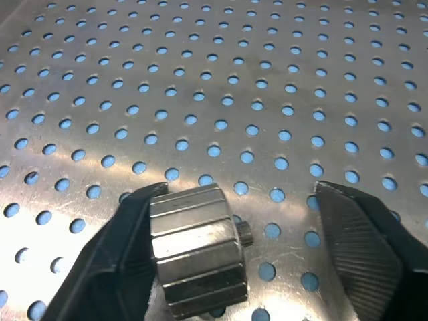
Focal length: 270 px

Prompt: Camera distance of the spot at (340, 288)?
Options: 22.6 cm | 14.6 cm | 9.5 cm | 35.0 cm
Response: 9.5 cm

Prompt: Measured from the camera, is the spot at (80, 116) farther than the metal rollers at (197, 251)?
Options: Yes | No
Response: Yes

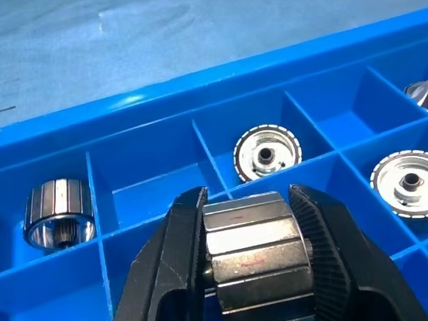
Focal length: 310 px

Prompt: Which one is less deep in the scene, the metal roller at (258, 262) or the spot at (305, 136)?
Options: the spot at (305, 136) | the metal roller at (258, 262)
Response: the metal roller at (258, 262)

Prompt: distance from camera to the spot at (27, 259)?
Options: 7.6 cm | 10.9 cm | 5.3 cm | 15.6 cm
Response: 15.6 cm

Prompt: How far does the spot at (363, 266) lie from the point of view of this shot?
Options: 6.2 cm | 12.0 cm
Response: 6.2 cm

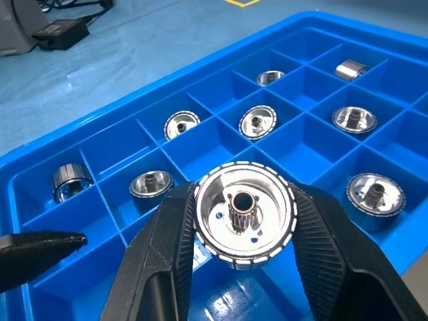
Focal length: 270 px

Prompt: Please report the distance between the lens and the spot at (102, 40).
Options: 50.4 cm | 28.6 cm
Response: 50.4 cm

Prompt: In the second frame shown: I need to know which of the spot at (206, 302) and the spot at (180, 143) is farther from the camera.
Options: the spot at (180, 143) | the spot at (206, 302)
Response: the spot at (180, 143)

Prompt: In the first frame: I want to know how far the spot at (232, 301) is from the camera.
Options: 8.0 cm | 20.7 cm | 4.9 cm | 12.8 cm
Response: 8.0 cm

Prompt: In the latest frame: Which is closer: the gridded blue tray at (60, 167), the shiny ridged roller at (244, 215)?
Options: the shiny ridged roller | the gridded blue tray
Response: the shiny ridged roller

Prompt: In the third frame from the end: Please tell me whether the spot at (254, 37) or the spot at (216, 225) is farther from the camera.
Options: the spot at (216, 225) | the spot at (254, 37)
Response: the spot at (254, 37)

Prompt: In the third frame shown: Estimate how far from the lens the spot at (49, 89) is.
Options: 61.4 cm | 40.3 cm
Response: 40.3 cm

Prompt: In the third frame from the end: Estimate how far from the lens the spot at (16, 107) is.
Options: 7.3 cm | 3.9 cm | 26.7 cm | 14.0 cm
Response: 14.0 cm

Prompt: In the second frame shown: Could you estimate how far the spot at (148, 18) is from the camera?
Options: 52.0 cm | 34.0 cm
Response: 34.0 cm

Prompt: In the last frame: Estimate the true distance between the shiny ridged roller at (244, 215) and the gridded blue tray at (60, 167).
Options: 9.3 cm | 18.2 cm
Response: 18.2 cm

